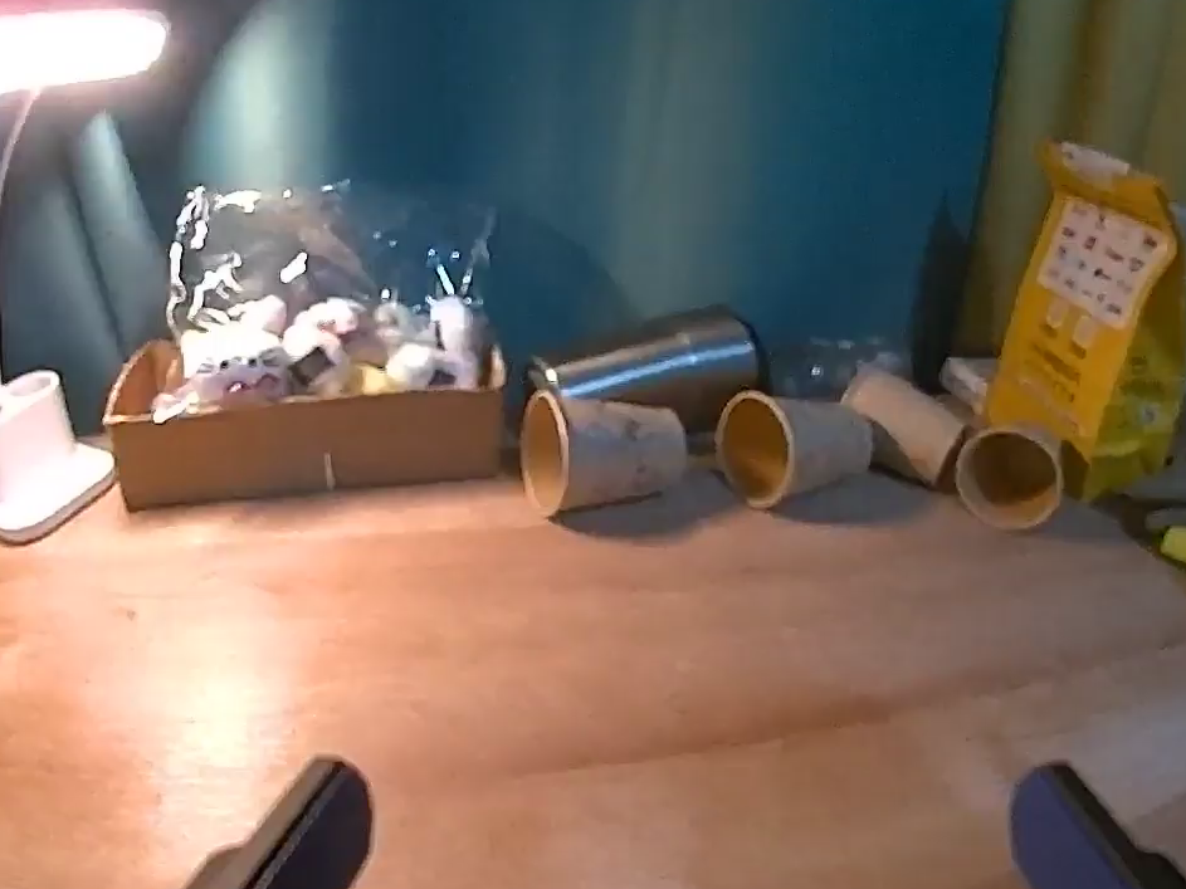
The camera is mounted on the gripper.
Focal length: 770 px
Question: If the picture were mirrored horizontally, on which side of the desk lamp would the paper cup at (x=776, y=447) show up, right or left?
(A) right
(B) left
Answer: B

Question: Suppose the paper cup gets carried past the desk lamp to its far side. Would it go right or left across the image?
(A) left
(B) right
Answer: A

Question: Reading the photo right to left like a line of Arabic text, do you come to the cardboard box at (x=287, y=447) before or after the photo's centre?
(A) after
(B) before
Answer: A

